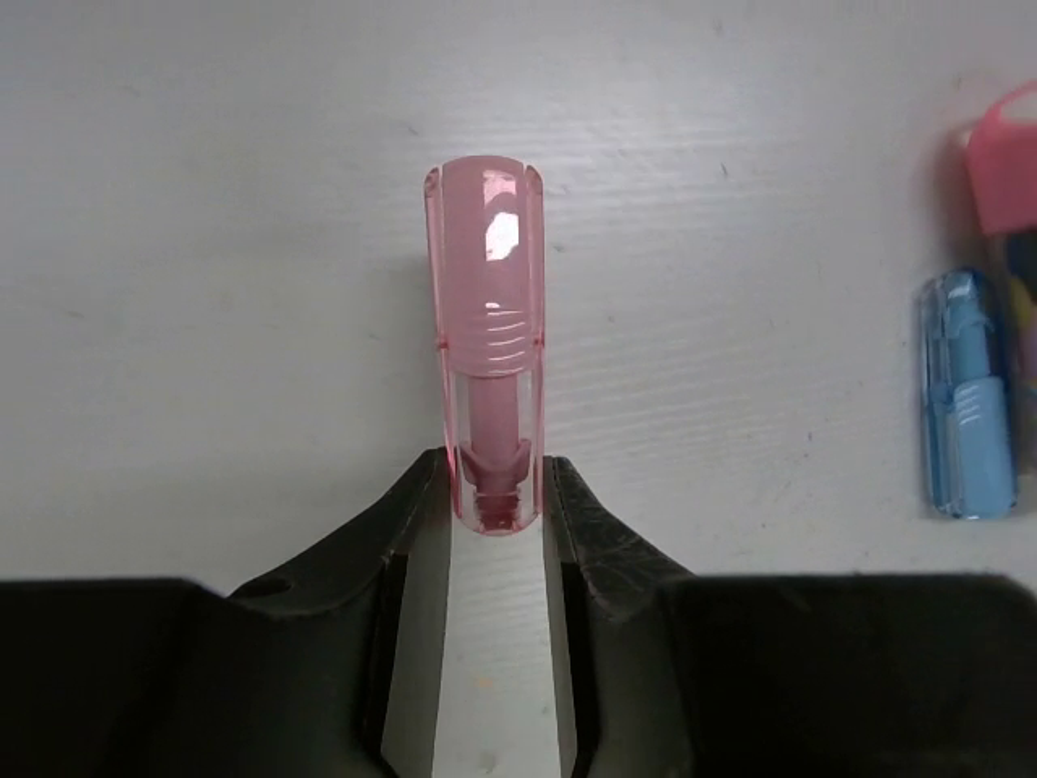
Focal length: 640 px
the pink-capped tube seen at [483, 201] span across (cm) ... 2.4
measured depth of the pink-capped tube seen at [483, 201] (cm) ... 13.7
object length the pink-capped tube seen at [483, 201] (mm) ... 85
